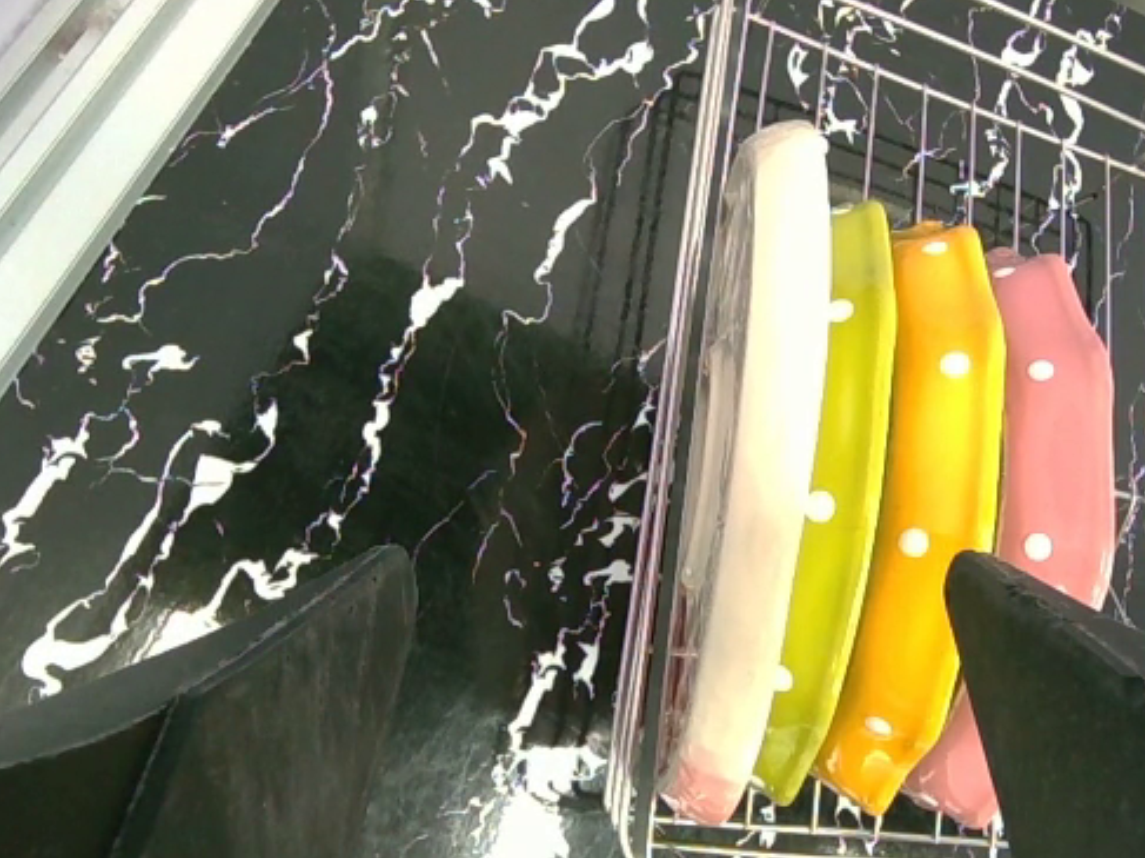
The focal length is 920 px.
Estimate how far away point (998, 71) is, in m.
0.527
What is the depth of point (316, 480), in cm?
34.8
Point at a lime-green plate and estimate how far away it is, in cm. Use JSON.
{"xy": [861, 349], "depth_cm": 22.0}
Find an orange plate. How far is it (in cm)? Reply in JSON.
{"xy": [948, 349], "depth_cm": 23.1}
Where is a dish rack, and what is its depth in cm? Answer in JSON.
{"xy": [1016, 125], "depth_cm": 51.5}
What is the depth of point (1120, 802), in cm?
9.1
